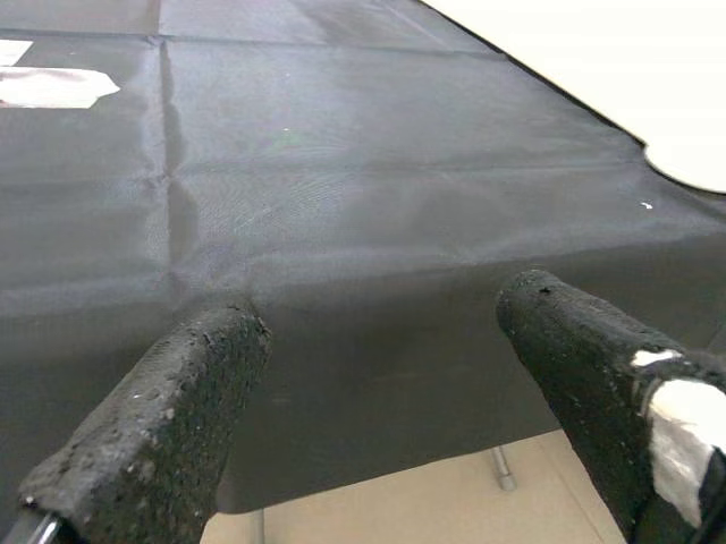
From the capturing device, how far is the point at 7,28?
0.304 metres

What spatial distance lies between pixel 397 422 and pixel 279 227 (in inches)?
3.59

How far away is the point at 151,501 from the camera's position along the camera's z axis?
0.058m

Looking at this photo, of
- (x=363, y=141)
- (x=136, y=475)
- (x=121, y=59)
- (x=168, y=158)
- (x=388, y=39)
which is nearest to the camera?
(x=136, y=475)

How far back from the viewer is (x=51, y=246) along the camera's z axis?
0.147 meters

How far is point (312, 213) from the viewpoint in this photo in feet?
0.594

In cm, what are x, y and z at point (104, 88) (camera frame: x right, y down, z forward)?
(-14.5, -10.1, 25.0)

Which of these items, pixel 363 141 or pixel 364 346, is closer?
pixel 364 346

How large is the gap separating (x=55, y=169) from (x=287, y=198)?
0.093 meters

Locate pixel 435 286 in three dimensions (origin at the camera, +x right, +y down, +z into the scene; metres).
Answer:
(0.023, 0.005, 0.161)

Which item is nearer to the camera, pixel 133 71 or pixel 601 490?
pixel 601 490

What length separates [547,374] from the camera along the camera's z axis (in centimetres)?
8.5

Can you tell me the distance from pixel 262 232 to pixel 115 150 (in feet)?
0.289

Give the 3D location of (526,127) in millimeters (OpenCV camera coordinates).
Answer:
(97, -90, 283)

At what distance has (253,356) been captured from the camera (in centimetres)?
9.6

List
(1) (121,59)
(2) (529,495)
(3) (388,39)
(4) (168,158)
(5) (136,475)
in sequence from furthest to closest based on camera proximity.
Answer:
1. (2) (529,495)
2. (3) (388,39)
3. (1) (121,59)
4. (4) (168,158)
5. (5) (136,475)

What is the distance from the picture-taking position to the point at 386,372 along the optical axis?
16.9 centimetres

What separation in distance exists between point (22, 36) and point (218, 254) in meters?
0.267

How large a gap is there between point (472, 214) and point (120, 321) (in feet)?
0.449

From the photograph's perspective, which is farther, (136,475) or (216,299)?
(216,299)

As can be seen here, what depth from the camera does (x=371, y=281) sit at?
156 mm

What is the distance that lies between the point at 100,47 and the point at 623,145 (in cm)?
34.0

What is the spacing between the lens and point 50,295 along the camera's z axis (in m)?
0.132
